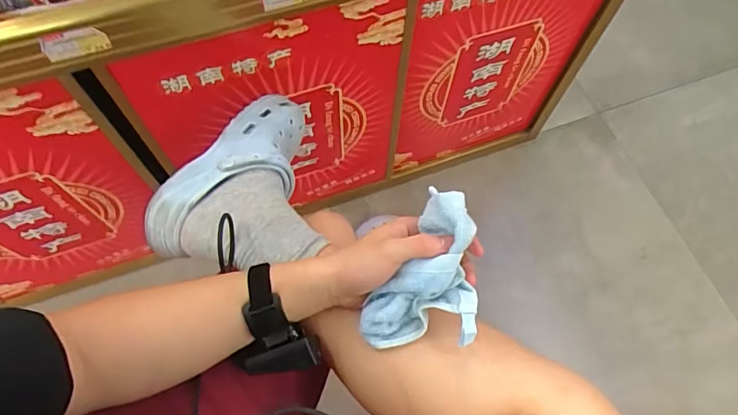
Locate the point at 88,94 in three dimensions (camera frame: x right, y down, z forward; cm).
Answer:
(-35.3, -14.2, 60.8)

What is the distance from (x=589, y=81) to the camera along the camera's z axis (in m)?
1.35

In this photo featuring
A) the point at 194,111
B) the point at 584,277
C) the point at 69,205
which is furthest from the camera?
the point at 584,277

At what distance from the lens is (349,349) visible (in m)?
0.47

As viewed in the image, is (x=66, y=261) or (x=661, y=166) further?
(x=661, y=166)

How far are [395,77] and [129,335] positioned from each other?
0.60m

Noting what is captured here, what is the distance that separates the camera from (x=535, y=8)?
32.45 inches

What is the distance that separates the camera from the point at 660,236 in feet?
4.01

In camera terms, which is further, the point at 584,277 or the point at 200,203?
the point at 584,277

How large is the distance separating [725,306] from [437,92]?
877 millimetres

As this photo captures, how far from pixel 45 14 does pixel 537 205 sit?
1032 millimetres

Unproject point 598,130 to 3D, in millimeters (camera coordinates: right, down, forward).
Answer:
(631, -212, 1330)

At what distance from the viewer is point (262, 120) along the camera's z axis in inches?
25.30

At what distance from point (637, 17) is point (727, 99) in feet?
1.13

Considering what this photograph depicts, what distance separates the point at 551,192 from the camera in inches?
47.31

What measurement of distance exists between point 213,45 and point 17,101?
0.24 meters

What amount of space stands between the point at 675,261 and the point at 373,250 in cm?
108.5

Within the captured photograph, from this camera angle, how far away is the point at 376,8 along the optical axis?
0.68m

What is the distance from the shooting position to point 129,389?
434 millimetres

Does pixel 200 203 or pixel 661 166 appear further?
pixel 661 166

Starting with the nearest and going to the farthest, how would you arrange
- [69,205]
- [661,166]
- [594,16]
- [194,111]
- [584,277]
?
[194,111]
[69,205]
[594,16]
[584,277]
[661,166]

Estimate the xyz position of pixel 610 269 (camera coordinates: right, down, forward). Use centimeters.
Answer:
(58.0, 15.0, 116.4)

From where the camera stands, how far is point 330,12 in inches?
25.72
